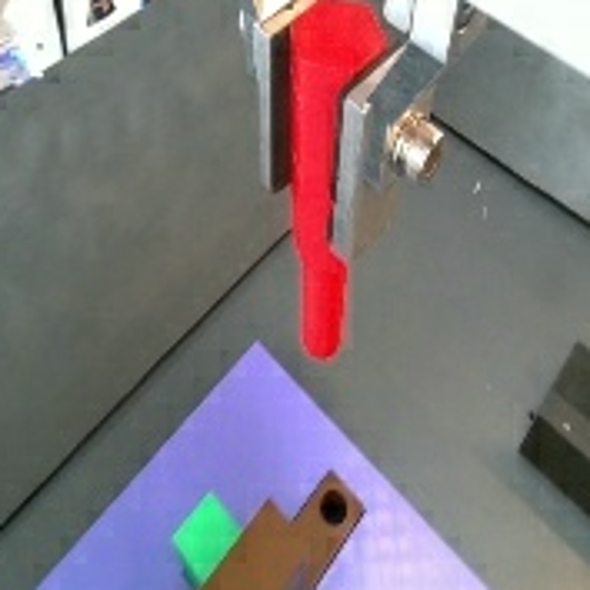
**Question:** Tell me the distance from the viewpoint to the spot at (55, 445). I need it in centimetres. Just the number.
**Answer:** 42.2

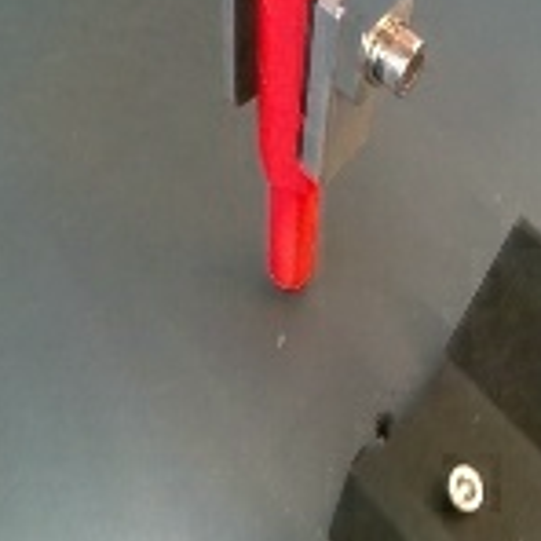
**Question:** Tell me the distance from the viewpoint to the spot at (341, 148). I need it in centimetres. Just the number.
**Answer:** 14.7

